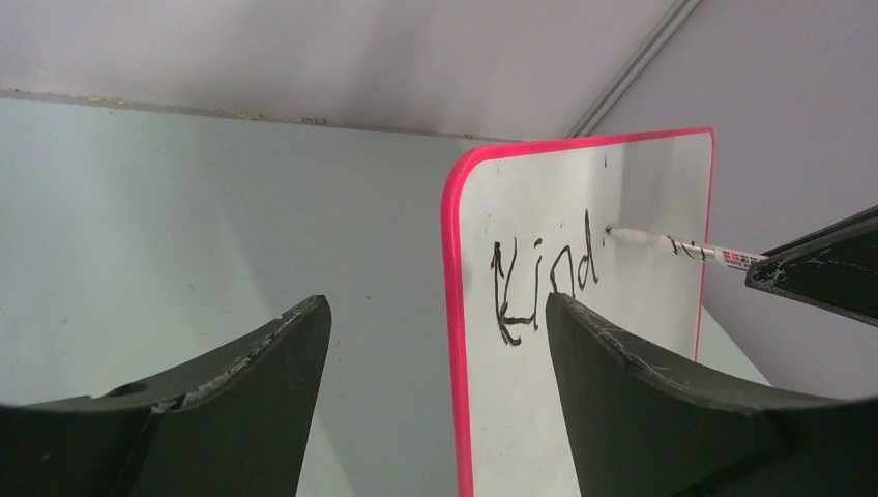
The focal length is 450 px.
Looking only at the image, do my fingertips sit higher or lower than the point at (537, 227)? Lower
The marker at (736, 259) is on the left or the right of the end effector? Right
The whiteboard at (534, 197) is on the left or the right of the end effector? Right
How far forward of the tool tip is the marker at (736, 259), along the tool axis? About 2.8 inches
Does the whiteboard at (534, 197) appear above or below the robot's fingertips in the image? Above
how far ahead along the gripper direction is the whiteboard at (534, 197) About 3.1 inches
